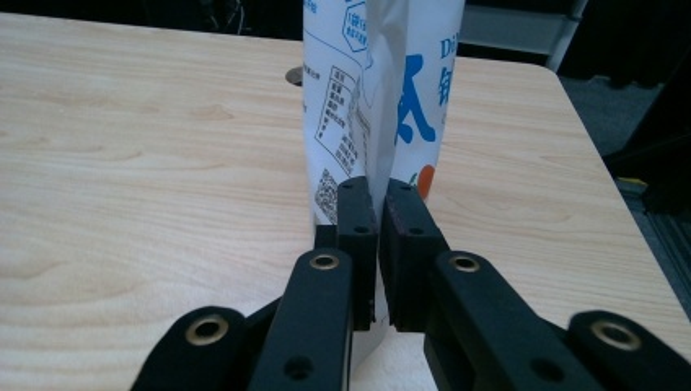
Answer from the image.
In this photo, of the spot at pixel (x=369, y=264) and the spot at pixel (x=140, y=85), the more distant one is the spot at pixel (x=140, y=85).
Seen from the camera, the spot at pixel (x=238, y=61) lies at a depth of 0.376 m.
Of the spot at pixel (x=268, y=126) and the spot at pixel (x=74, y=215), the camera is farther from the spot at pixel (x=268, y=126).
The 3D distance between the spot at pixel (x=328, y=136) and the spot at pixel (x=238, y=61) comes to 0.295 m.
